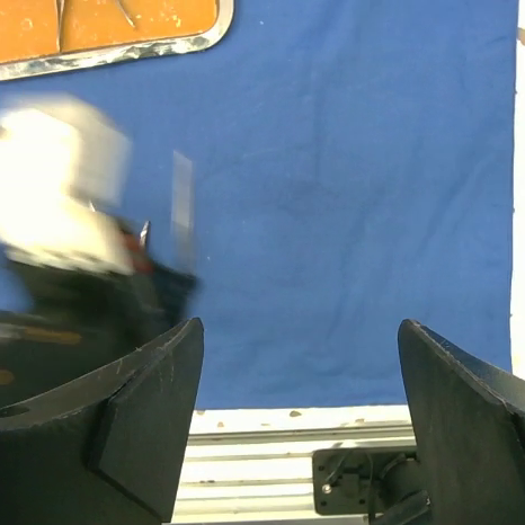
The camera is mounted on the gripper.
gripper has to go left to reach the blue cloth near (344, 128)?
no
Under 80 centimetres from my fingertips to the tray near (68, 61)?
yes
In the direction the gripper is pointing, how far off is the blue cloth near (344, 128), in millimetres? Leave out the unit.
280
